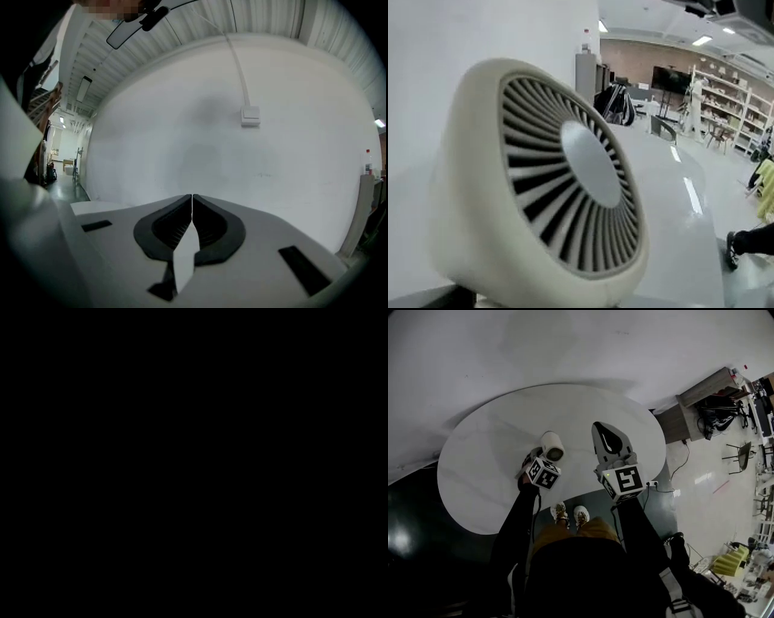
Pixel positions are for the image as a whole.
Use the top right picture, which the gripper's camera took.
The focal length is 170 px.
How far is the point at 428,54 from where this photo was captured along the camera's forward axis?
23.6 cm

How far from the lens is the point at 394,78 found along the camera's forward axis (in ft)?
0.58

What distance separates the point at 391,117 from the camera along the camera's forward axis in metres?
0.18

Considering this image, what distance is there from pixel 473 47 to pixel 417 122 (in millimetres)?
242

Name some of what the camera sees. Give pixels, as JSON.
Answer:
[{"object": "hair dryer", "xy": [540, 209]}]

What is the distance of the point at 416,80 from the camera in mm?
221

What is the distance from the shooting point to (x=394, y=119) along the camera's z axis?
0.609 feet

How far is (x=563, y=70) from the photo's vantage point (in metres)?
0.86

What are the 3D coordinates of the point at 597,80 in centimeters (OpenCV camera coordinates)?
(12.6, -50.4, 121.1)

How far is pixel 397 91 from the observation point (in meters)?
0.19

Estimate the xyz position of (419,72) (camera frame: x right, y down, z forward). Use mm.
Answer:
(-283, -186, 225)

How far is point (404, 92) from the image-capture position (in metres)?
0.20
